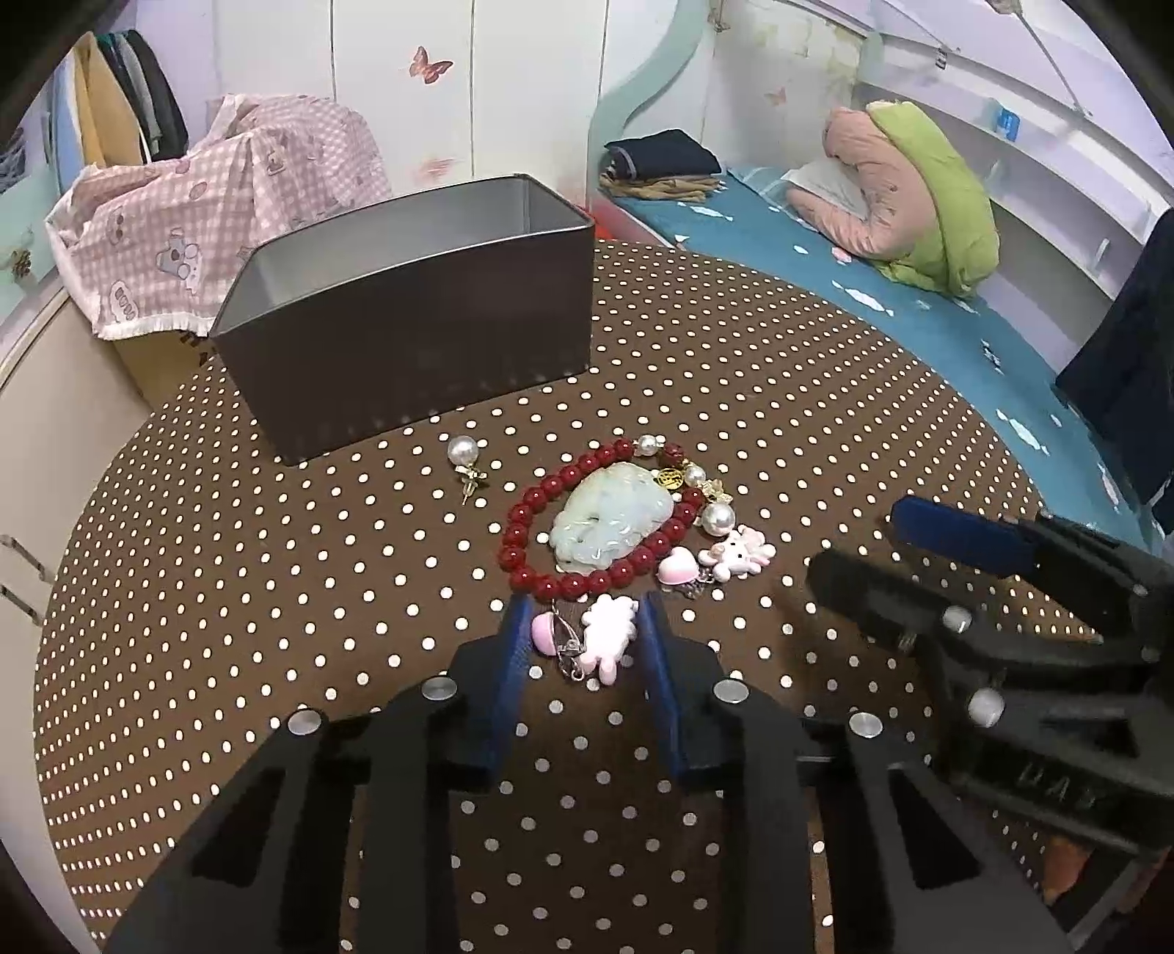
Standing equally far from each, which of the open grey tin box located at 411,308 or the pale green jade pendant located at 614,524 would call for the shorter focal length to fill the shot?
Answer:
the open grey tin box
From one position equally far from both, which of the open grey tin box located at 411,308 or the pale green jade pendant located at 614,524 would still fit entirely in the frame at a tighter zoom?
Answer:
the pale green jade pendant
